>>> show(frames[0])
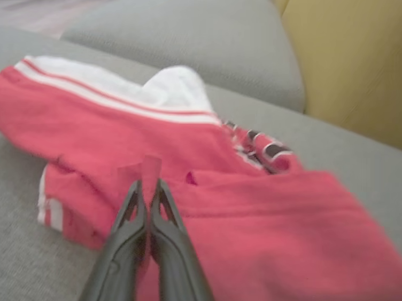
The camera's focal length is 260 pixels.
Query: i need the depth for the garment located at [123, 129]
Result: 16 centimetres.
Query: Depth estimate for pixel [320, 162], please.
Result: 28 centimetres.
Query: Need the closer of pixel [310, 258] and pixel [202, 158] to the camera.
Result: Pixel [310, 258].
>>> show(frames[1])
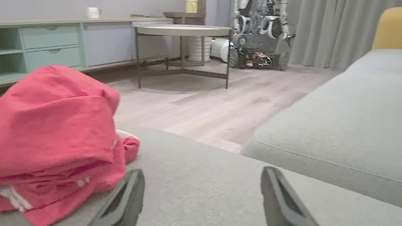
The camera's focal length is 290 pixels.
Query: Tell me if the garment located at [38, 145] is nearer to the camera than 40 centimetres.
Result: Yes.
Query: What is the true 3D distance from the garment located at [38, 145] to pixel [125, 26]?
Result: 247 centimetres.
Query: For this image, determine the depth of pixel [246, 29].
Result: 365 centimetres.
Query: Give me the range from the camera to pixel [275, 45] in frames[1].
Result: 342 centimetres.
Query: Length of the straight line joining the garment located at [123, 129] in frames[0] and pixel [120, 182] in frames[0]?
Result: 5 centimetres.
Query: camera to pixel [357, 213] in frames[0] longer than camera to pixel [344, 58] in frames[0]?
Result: No.
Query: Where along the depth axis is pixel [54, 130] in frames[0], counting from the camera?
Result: 15 centimetres.
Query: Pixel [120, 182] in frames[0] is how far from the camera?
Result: 13 centimetres.
